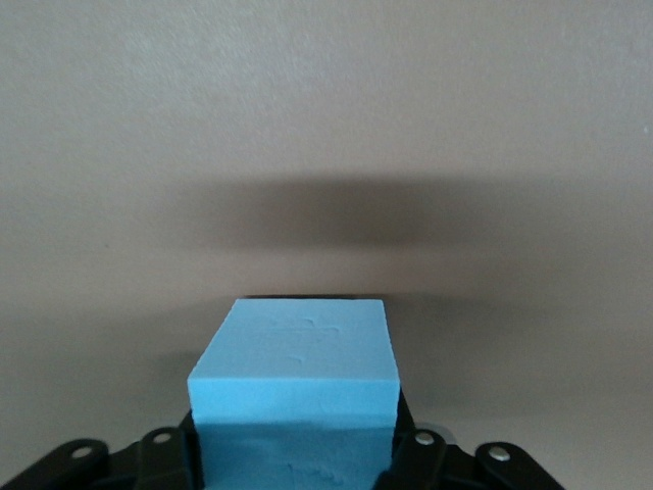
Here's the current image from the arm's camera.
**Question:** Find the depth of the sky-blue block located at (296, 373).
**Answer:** 11.6 centimeters

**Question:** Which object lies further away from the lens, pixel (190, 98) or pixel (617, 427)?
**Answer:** pixel (617, 427)

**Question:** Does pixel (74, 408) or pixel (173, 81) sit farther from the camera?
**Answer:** pixel (74, 408)

